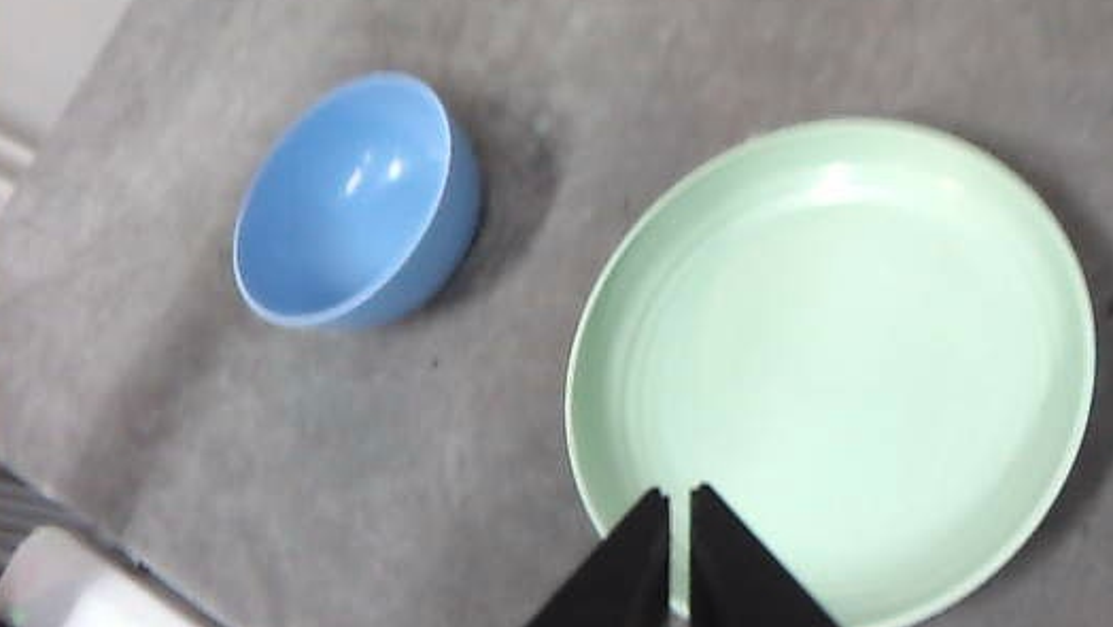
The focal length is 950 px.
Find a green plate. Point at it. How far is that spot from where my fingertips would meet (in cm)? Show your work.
Where the fingertips would meet: pixel (683, 518), depth: about 12.3 cm
Green plate: pixel (835, 332), depth: about 36.9 cm
Forward = object depth - fingertip depth = 36.9 - 12.3 = 24.6 cm
Right of the fingertips: about 6.1 cm
Down from the fingertips: about -1.3 cm
Distance = sqrt(forward^2 + right^2 + down^2) = sqrt(24.6^2 + 6.1^2 + (-1.3)^2) = 25.4 cm
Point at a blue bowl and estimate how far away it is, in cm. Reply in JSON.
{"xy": [357, 215], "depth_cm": 52.0}
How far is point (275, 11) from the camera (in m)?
0.656
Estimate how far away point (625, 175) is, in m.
0.455
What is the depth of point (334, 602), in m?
0.432
